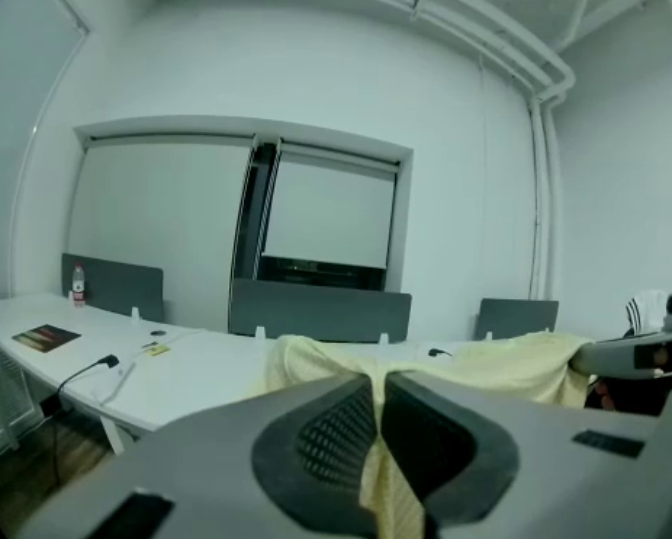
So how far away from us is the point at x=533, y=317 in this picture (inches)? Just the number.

41

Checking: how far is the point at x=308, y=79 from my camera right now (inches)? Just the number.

38

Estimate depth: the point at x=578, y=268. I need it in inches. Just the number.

39

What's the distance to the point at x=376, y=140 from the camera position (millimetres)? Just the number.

1019

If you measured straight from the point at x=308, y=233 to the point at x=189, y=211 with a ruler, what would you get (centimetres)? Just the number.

65

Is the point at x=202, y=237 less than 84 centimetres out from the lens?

no

